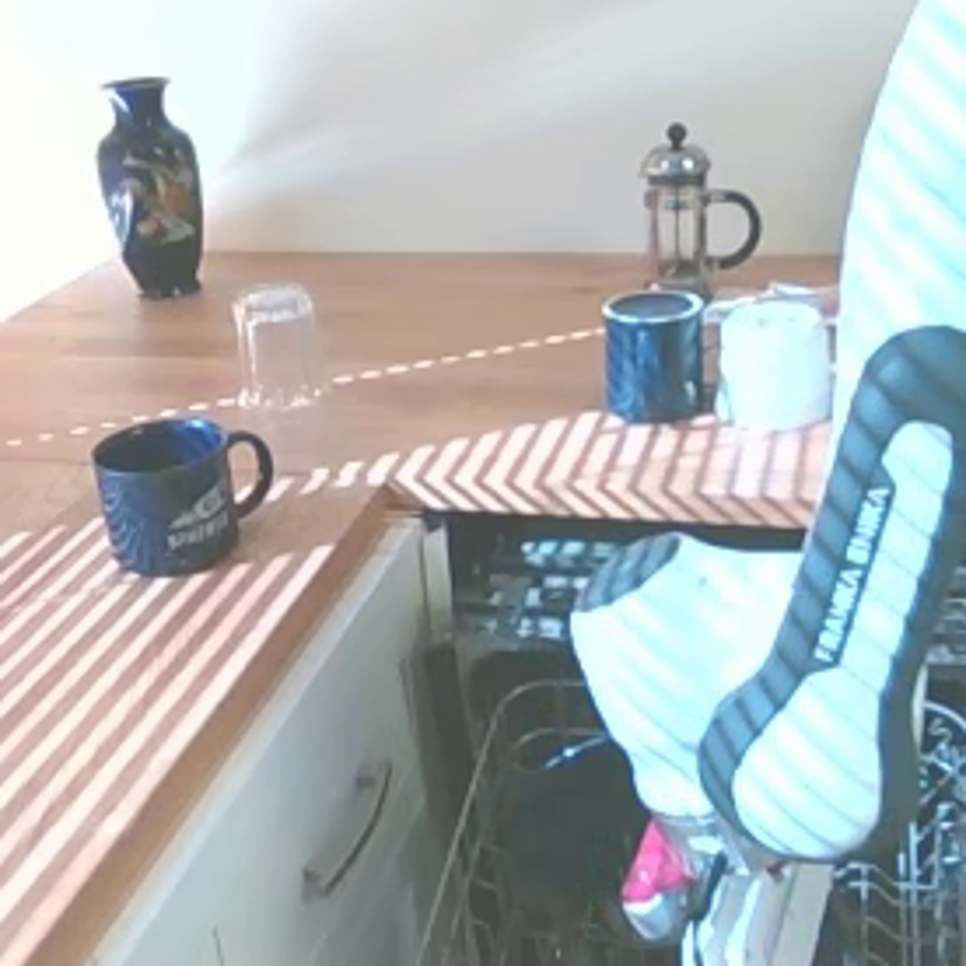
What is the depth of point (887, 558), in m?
0.581
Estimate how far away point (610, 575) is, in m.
0.745
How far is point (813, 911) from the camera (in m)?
0.798
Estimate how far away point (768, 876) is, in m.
0.758
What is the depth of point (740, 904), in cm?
73.2
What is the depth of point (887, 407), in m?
0.568
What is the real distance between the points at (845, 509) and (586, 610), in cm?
18.7
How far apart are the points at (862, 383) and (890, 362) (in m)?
0.016
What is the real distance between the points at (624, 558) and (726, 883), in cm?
18.2
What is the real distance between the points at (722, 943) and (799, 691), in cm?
18.4
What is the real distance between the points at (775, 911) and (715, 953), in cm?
6.3
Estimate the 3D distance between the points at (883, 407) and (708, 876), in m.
0.300
